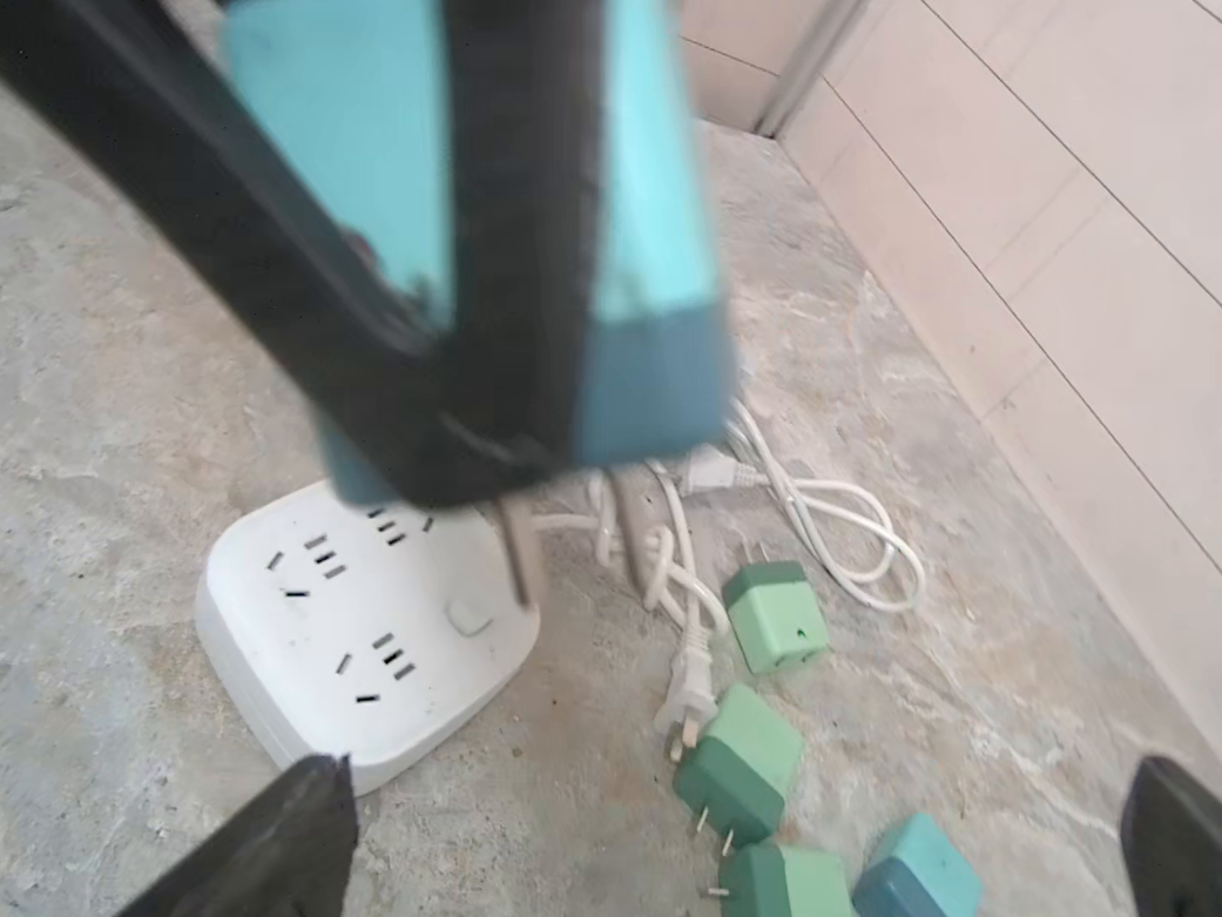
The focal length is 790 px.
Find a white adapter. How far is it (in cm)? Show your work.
Location: (362, 627)
Opposite edges: (285, 497), (444, 736)
Span in pixels = √((444 − 285)² + (736 − 497)²) = 287 px
Actual span ≈ 9.9 cm
Depth = focal length × actual span ÷ span in pixels = 790 × 9.9 ÷ 287 = 27.3 cm
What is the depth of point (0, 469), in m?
0.274
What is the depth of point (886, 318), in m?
0.734
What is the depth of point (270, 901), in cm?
7.6
